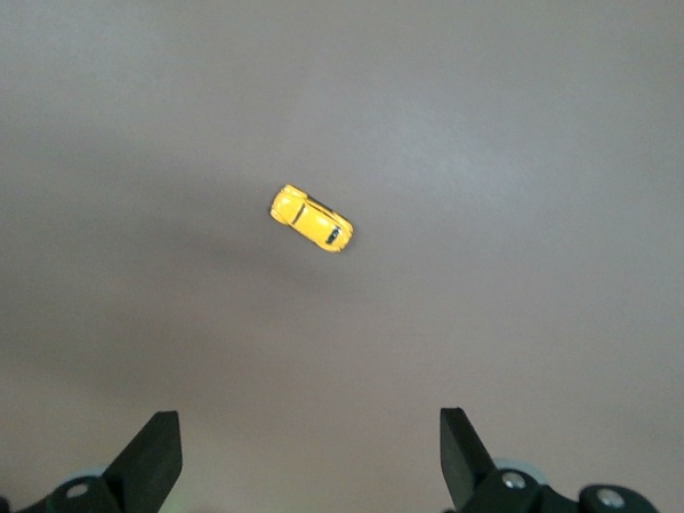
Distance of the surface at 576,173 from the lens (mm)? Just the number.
550

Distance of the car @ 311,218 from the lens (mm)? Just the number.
532

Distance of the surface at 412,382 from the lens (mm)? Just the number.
609

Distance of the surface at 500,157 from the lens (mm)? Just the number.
551

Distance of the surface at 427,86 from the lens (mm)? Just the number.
541

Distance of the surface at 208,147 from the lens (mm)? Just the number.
569

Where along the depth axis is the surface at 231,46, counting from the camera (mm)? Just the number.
545

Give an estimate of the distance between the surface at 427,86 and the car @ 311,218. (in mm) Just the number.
217

